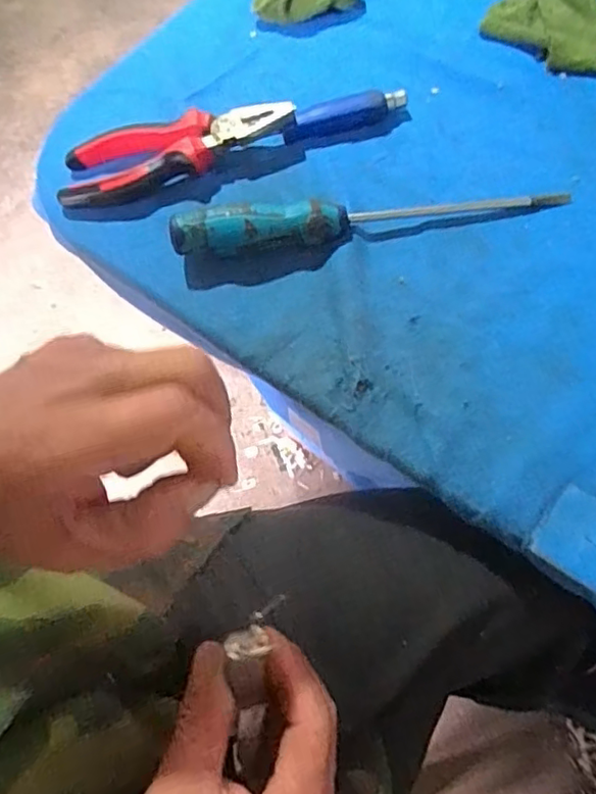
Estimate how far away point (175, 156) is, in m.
0.400
